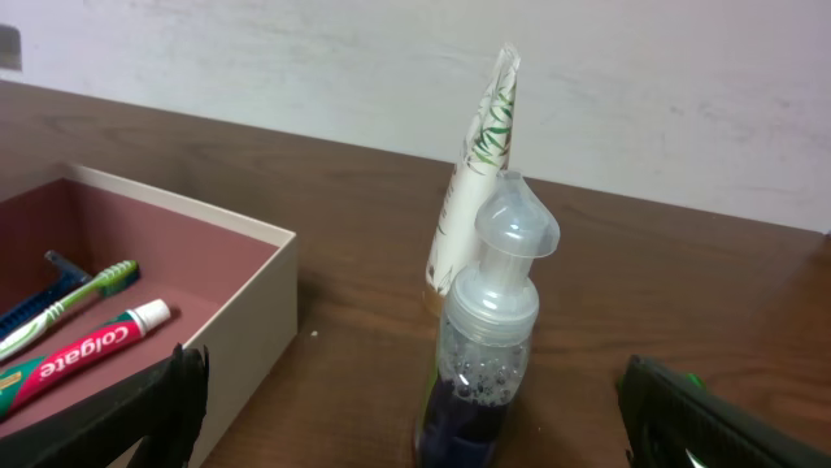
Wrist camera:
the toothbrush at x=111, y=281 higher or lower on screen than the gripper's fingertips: Higher.
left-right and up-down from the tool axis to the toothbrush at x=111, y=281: Left 22 cm and down 9 cm.
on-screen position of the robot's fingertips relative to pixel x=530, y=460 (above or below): Above.
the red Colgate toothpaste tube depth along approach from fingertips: 11 cm.
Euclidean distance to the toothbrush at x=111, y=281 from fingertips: 30 cm.
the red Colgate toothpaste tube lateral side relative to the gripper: Left.
